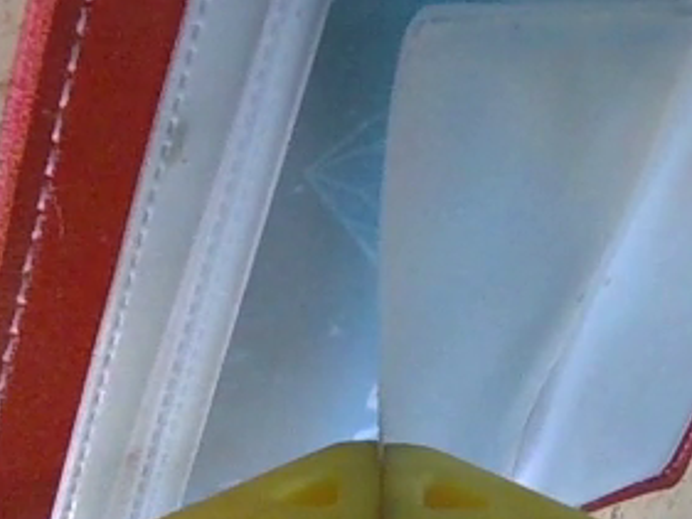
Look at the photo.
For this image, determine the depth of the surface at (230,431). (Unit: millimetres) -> 110
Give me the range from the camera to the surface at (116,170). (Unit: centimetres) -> 8.3
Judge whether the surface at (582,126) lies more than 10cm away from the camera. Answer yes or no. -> yes
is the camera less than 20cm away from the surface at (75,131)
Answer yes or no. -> yes
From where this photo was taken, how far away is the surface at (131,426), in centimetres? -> 10.1
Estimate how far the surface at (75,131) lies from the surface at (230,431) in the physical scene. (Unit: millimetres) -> 44
